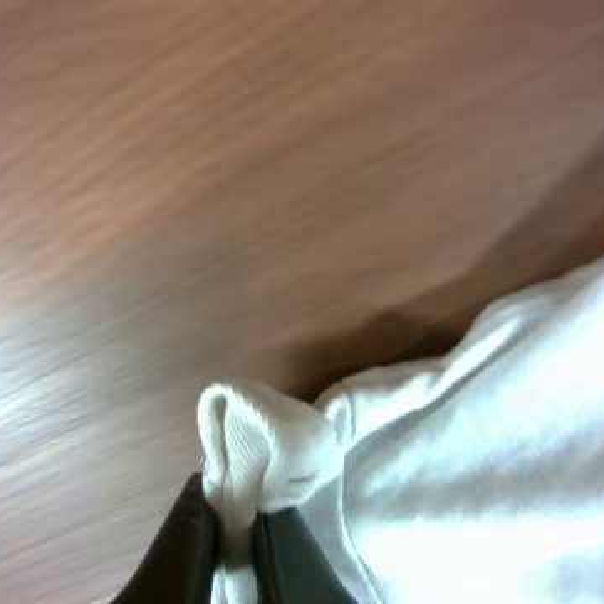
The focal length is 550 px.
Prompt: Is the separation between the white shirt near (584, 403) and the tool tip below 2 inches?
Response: no

